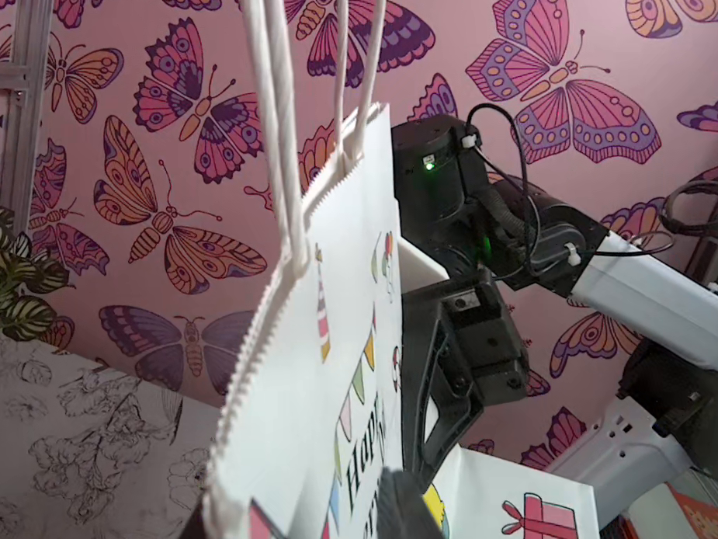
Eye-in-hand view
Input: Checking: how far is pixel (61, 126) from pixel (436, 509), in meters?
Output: about 0.77 m
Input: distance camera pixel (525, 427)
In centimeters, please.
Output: about 84 cm
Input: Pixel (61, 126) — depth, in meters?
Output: about 0.77 m
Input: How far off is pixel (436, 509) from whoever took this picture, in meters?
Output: about 0.27 m
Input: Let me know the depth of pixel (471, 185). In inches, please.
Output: about 14 in
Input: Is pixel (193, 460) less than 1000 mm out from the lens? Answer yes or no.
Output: yes
